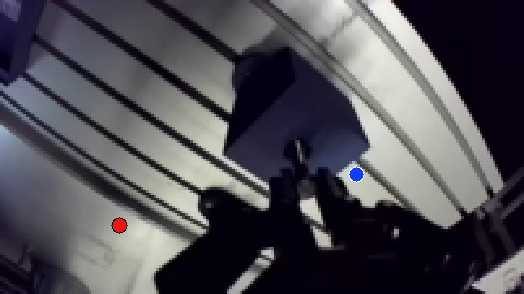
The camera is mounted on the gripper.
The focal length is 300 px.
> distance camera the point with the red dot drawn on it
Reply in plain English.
Maybe 368 millimeters.
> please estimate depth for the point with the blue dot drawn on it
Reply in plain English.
Maybe 305 millimeters.
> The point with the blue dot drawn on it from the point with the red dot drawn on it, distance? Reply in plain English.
My estimate is 305 millimeters.
